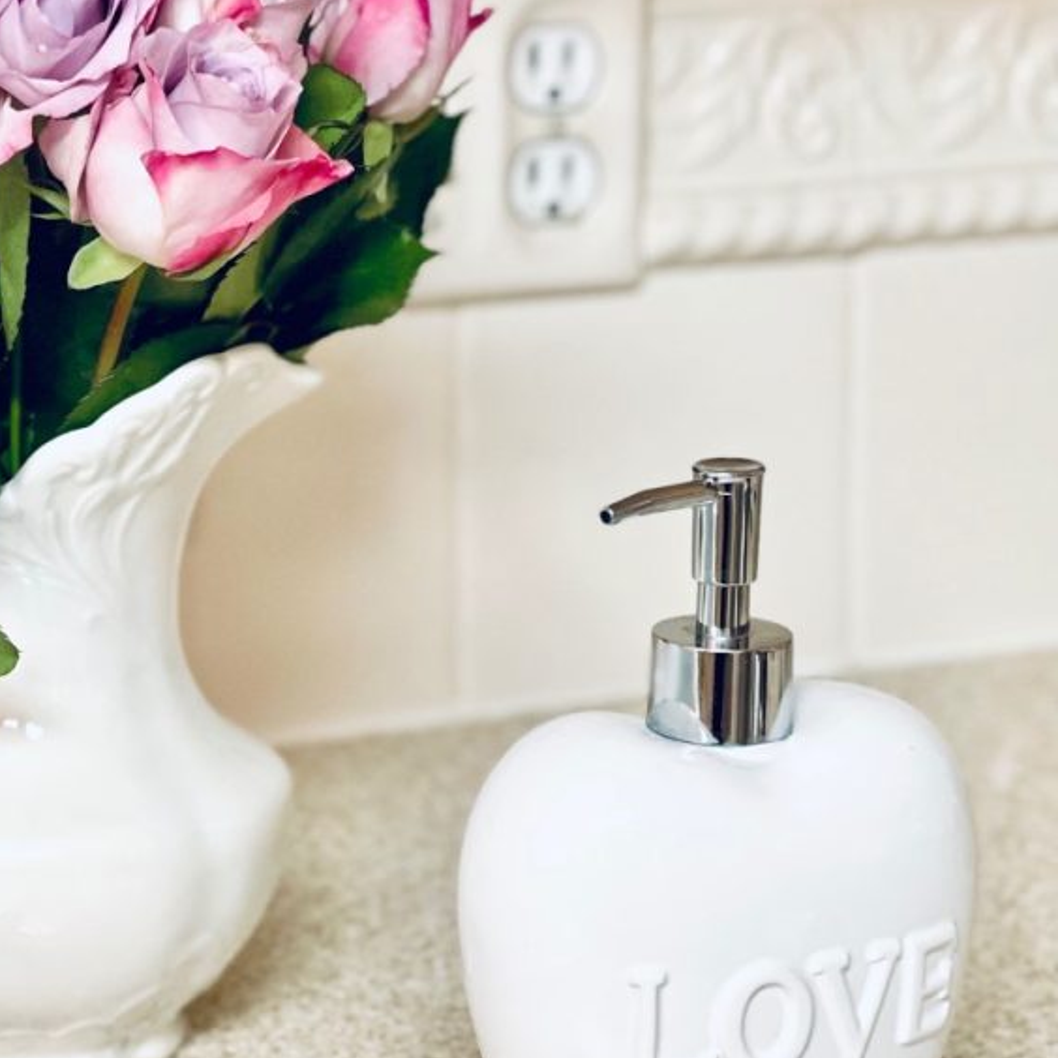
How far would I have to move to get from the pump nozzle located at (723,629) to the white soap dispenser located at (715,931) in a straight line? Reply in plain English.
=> approx 0.07 m
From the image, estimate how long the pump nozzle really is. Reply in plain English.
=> Estimated 0.07 m.
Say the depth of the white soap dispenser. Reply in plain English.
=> Depth: 0.89 m.
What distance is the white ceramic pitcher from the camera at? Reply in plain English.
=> Around 0.99 m.
